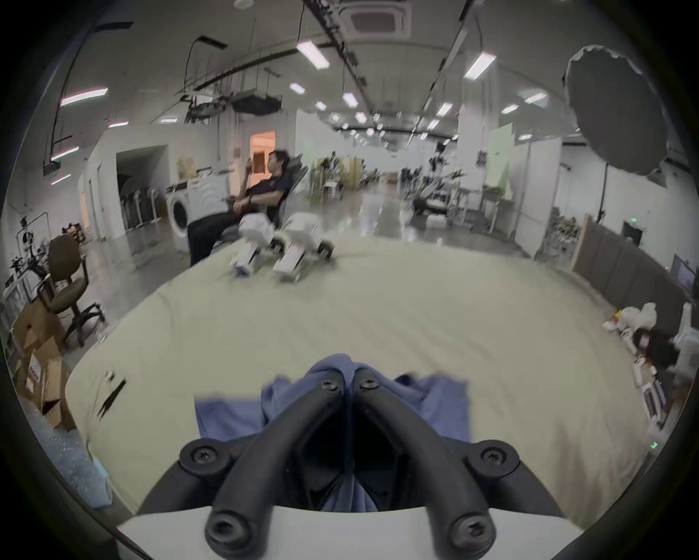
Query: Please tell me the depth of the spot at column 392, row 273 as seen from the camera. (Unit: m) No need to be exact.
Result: It's roughly 0.7 meters from the lens.
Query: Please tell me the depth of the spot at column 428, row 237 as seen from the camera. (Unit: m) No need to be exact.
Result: It's roughly 2.8 meters from the lens.
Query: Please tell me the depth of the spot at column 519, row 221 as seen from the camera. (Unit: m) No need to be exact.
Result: It's roughly 2.6 meters from the lens.
